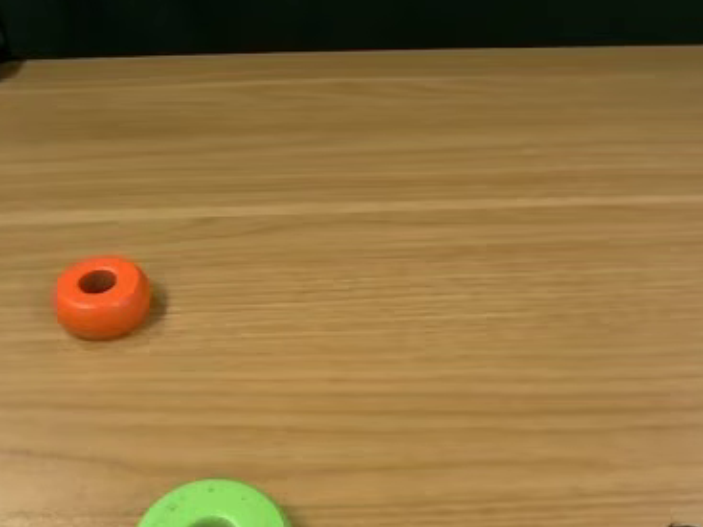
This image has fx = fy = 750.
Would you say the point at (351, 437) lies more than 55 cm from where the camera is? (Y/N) N
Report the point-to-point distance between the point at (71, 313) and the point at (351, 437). The vector from the point at (71, 313) to the point at (351, 437) has a length of 13.2 cm.
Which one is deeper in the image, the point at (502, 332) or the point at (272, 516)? When the point at (272, 516) and the point at (502, 332) are compared by camera distance, the farther is the point at (502, 332).
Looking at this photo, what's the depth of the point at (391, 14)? Along the camera's viewing axis, the point at (391, 14) is 69.2 cm out.
